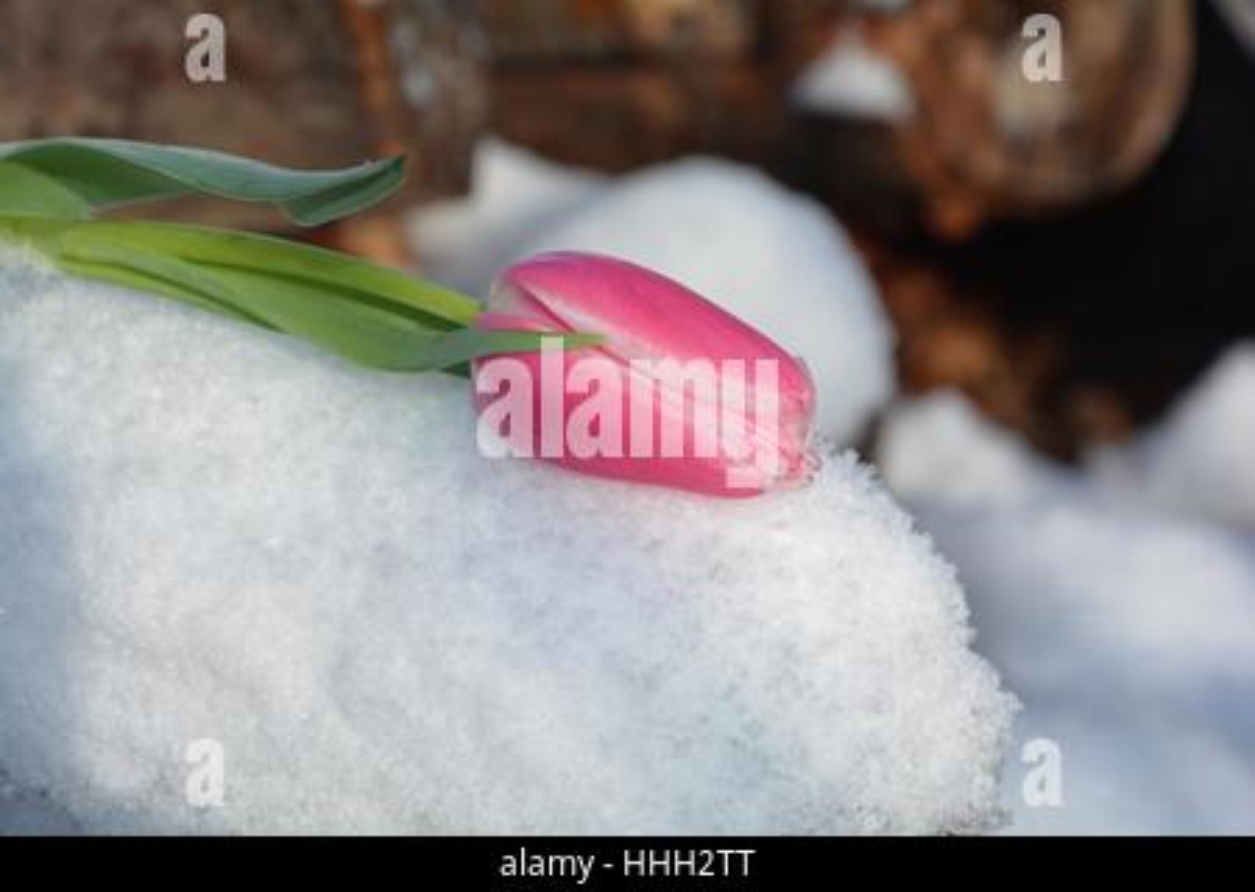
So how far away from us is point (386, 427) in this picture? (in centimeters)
Approximately 50.3 centimeters.
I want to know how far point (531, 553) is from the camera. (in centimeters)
About 48.4 centimeters.
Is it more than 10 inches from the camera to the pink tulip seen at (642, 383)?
Yes.
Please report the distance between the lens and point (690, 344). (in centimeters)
Roughly 48.6 centimeters from the viewpoint.
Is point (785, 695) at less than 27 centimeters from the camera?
No.
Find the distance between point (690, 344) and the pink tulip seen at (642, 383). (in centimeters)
Close to 1.0 centimeters.
